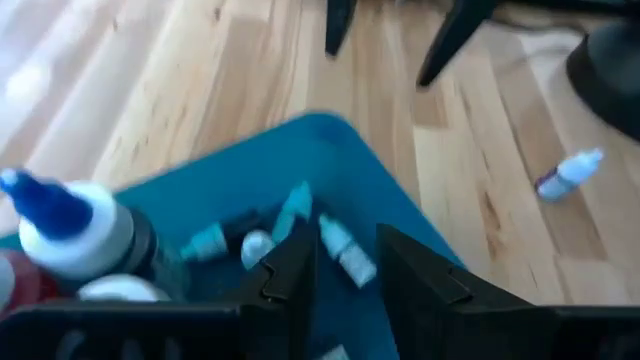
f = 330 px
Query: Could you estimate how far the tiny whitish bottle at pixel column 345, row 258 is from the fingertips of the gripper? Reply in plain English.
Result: Around 0.077 m, I'd say.
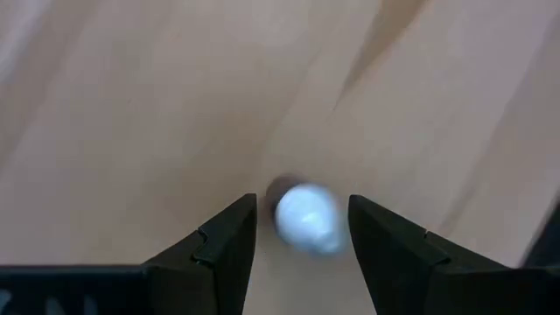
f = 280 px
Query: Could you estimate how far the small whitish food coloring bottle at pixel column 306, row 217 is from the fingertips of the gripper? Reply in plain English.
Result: Around 0.006 m, I'd say.
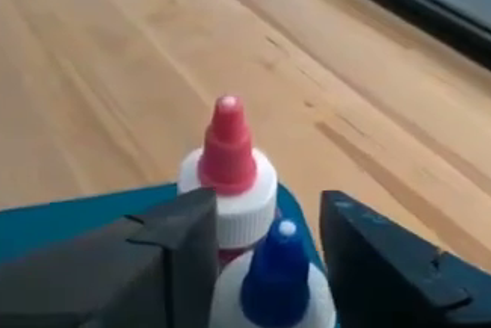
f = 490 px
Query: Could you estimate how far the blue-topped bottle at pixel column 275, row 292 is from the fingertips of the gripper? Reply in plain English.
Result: Around 0.025 m, I'd say.
